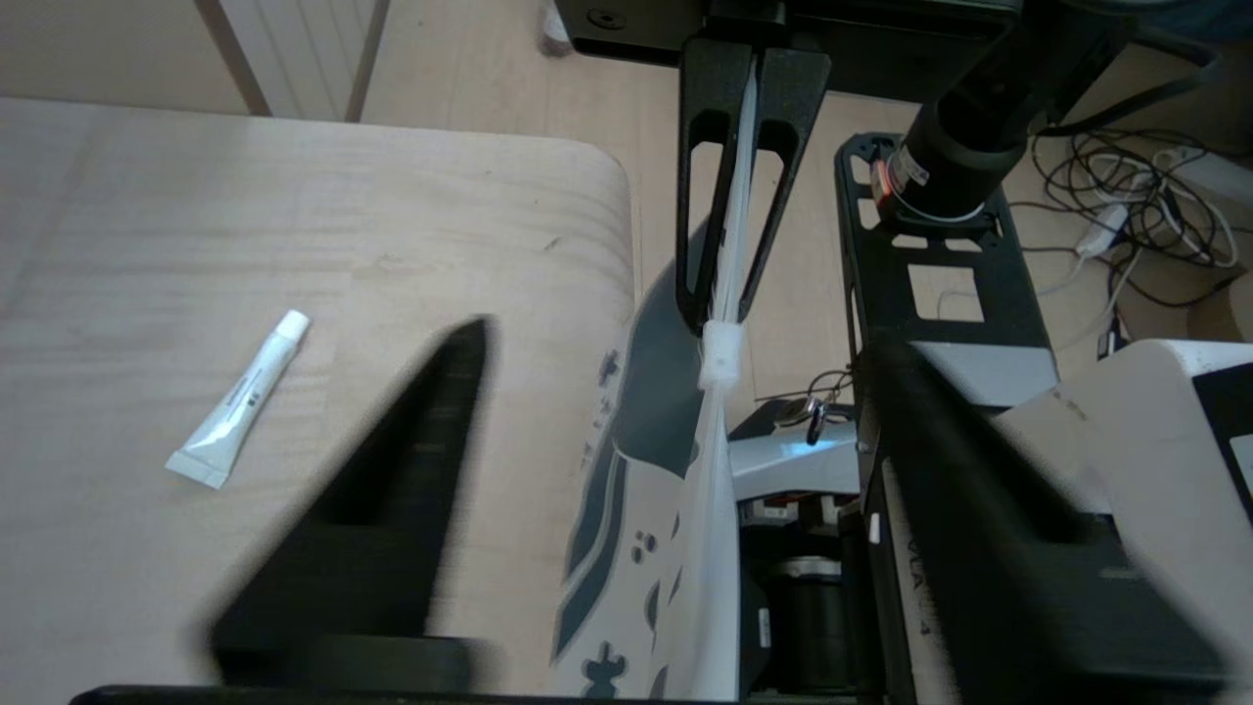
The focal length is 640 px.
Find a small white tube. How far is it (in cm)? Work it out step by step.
Location: (238, 399)
Opposite edges: (190, 478), (303, 337)
Size in pixels = √((303 - 190)² + (478 - 337)²) = 181 px
Real size ≈ 6.7 cm
Distance = focal length × real size / size in pixels = 640 × 6.7 / 181 = 23.7 cm
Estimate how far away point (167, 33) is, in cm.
28.2
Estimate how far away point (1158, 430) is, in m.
0.24
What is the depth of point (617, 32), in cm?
17.2
